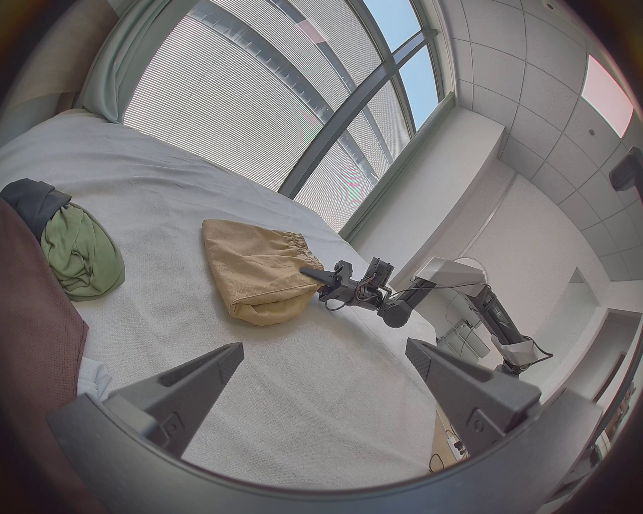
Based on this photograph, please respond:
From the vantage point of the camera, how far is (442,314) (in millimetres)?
2130

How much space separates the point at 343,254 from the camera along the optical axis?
3.221 feet

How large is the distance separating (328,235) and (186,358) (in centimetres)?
104.8

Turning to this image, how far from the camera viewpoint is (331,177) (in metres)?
1.580

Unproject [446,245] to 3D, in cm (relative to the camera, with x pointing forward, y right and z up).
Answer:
(222.1, 184.2, 18.2)

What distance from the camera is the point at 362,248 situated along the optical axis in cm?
218.4

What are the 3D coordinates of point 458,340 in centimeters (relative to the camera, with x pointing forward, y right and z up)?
(170.5, 173.8, -105.7)

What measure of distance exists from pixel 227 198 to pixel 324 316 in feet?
1.673

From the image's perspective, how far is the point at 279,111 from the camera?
0.976 meters

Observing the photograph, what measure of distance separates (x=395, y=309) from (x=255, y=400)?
1.037ft

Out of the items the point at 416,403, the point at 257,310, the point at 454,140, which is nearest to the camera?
the point at 257,310

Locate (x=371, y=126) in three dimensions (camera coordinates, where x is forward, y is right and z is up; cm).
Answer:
(142.8, 49.8, 129.0)

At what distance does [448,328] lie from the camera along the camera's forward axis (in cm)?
205.8

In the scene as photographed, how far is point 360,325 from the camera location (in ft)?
1.446

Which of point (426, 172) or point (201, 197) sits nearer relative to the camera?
point (201, 197)

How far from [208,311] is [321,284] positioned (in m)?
0.221

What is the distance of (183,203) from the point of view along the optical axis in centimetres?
34.3

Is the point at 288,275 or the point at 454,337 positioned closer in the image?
the point at 288,275

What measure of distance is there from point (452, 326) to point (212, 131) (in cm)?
333.4

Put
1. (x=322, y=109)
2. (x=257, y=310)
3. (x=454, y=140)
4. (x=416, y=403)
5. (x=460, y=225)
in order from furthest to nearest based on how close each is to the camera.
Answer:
(x=460, y=225) > (x=454, y=140) > (x=322, y=109) > (x=416, y=403) > (x=257, y=310)

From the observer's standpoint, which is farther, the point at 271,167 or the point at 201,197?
the point at 271,167

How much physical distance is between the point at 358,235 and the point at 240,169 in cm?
157.4

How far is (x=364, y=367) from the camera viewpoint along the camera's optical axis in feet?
1.035
